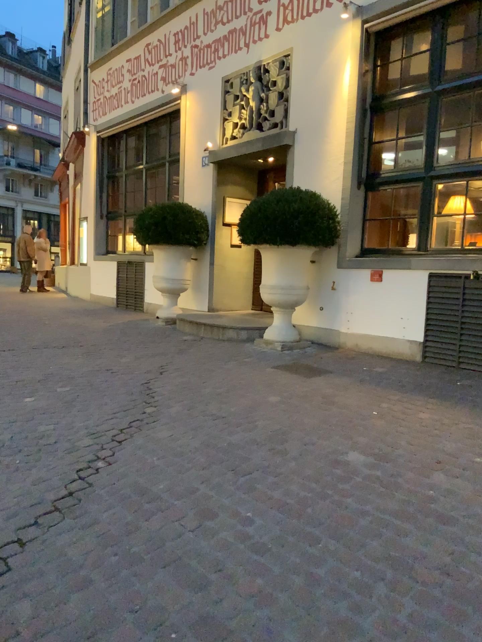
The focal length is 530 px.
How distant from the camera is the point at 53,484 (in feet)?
8.84

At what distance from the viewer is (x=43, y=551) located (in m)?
2.14

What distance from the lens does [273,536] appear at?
2174 millimetres

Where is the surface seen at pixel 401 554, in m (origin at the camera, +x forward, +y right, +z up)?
(2.03, 0.62, -0.92)

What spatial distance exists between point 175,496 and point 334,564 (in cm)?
86

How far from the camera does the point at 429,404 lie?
3.77 meters

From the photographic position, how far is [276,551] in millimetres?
2072

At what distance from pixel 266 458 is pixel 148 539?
905mm

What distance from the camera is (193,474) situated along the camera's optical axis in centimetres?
277

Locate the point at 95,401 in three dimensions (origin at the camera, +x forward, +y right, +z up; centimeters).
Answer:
(398, -108, -65)

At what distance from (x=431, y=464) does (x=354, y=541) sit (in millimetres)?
877

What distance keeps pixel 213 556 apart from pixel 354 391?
2.30 m

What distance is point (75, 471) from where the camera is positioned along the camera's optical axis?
2.83 metres

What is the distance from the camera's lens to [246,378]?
14.9 feet

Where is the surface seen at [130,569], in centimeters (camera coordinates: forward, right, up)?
(201, -41, -96)

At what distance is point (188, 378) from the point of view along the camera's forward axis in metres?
4.54

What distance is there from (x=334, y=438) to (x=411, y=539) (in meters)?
1.07
